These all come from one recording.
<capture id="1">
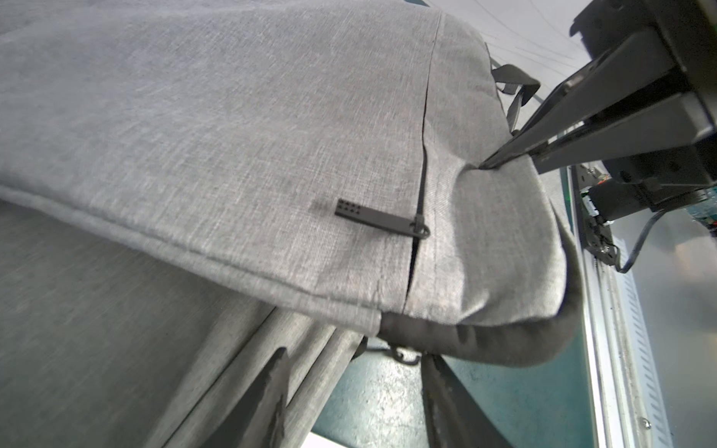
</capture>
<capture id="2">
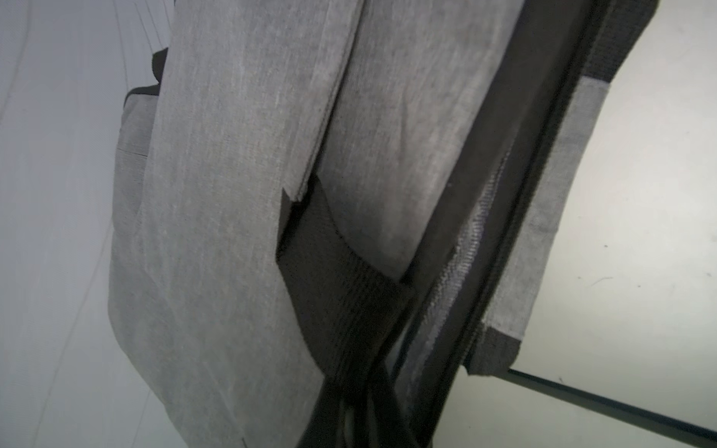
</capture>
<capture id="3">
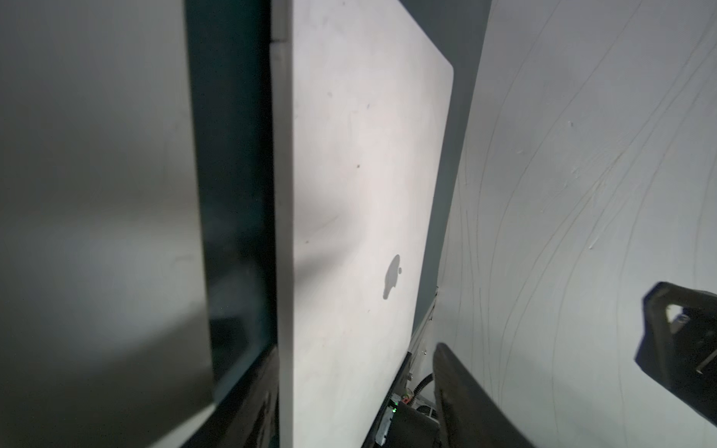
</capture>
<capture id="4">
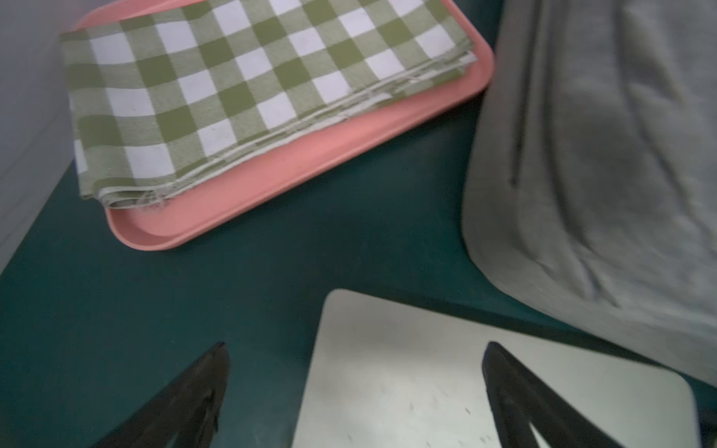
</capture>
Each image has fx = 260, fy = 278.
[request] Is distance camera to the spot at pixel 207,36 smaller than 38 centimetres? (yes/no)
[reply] yes
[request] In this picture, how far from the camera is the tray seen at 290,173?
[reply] 19 centimetres
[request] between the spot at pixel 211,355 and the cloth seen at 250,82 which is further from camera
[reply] the cloth seen at 250,82
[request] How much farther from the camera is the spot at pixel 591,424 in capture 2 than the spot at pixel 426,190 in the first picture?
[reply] 2 centimetres
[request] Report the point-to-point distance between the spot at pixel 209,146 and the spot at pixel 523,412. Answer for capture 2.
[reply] 23 centimetres
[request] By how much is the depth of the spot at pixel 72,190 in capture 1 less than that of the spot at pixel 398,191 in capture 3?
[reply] 8 centimetres
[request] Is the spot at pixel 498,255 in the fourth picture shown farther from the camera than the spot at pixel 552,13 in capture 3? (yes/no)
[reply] no
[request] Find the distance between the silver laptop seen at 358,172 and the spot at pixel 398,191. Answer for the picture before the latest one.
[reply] 6 centimetres
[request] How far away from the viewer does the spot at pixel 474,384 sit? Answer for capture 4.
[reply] 15 centimetres
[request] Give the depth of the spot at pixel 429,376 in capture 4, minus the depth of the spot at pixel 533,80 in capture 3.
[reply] -30 centimetres
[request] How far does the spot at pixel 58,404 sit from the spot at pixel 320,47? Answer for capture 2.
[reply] 49 centimetres
